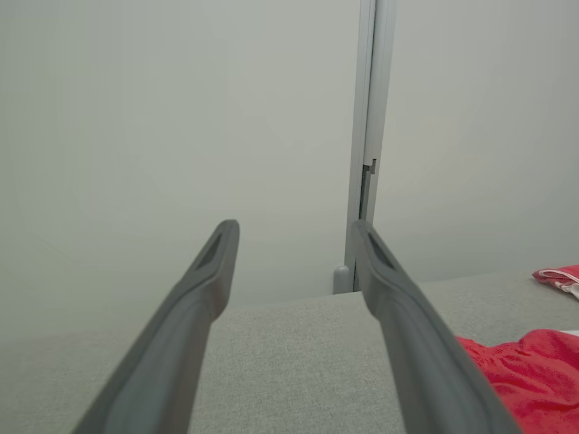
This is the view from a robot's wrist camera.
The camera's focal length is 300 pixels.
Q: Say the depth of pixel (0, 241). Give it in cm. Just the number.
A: 58.2
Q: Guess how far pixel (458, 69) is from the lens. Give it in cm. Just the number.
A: 59.1
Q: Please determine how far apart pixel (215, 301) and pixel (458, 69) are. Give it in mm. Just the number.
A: 714
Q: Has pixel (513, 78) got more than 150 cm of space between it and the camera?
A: no
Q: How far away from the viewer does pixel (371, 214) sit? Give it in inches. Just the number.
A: 27.0
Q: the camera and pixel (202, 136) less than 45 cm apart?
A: no
